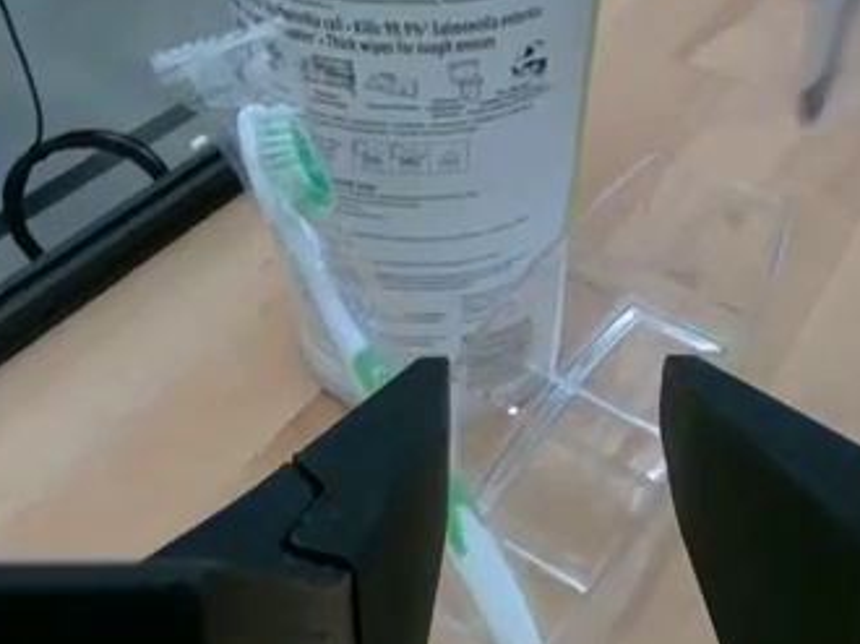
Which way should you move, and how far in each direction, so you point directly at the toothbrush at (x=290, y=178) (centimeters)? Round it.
For a straight-on approach to the toothbrush at (x=290, y=178), shift the end effector 5 cm left and 0 cm up.
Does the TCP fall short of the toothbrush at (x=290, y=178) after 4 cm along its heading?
yes
